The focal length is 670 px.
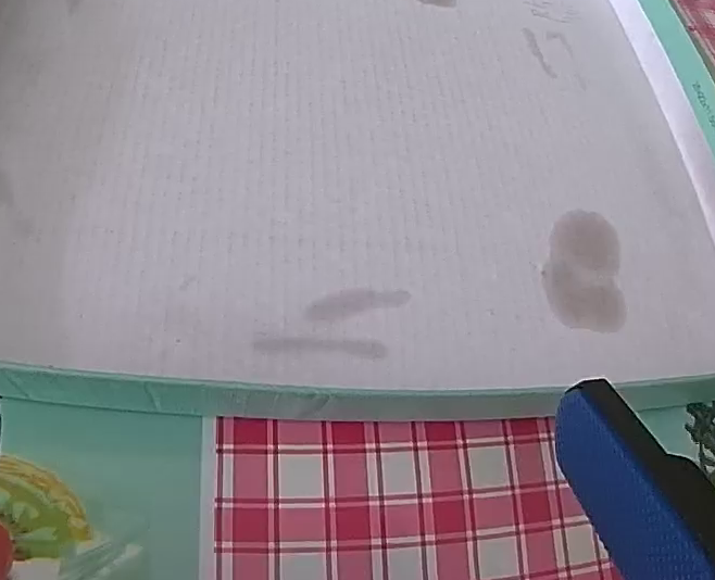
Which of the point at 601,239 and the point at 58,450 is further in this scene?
the point at 601,239

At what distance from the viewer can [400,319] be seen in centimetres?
19.4

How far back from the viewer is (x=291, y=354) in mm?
183

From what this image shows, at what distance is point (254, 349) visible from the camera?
0.597ft

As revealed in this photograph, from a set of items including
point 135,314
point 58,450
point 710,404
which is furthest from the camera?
point 710,404

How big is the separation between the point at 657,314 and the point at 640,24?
0.15 m

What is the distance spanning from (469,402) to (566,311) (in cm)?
6.0

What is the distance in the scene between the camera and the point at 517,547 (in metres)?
0.17

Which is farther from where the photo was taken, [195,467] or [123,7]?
[123,7]

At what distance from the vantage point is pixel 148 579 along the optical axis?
0.15m

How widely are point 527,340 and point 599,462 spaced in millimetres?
102

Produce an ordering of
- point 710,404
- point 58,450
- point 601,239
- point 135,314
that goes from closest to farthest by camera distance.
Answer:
point 58,450, point 135,314, point 710,404, point 601,239

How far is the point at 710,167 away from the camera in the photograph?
23.7cm

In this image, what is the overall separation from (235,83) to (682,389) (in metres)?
0.18

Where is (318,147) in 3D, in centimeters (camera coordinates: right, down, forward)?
(-1.3, -4.7, 21.8)

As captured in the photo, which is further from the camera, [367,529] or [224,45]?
[224,45]

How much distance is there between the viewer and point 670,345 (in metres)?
0.21

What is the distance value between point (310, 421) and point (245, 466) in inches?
0.84

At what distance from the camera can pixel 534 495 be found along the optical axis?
179mm

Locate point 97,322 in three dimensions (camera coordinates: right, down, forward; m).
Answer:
(-0.071, 0.010, 0.176)

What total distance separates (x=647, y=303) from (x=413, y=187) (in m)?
0.09

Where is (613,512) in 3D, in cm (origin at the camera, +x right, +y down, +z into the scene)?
(3.9, 3.4, 9.2)

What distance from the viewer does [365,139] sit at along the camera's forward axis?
0.734 feet
